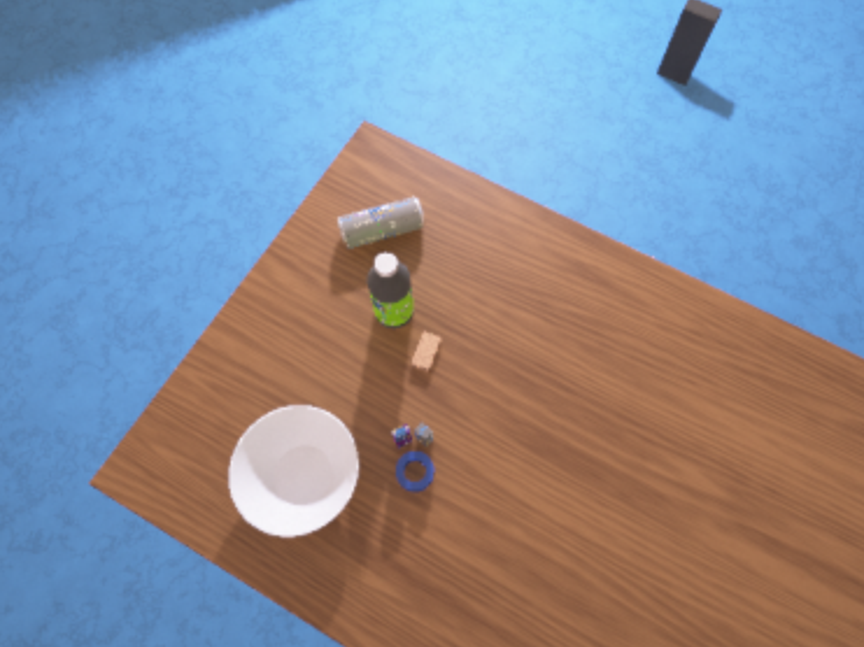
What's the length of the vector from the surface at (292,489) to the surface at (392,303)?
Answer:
about 297 mm
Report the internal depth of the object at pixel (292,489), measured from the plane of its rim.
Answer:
about 60 mm
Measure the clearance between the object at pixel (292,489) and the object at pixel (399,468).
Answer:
about 63 mm
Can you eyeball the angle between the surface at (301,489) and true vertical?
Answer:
about 89°
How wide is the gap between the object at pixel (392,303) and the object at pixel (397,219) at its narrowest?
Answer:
about 86 mm
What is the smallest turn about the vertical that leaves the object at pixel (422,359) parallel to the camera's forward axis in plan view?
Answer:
about 23°
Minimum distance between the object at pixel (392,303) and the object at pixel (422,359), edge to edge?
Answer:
about 31 mm
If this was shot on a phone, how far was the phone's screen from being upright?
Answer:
about 69°
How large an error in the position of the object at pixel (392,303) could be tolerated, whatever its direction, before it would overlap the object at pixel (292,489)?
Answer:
about 164 mm
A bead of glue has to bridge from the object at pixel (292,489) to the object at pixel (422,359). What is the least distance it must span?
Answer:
about 143 mm
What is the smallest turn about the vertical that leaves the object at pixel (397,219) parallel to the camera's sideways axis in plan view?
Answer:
about 18°
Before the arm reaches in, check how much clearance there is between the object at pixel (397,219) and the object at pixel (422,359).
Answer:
about 171 mm
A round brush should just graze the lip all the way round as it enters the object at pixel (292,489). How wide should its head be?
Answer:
about 166 mm
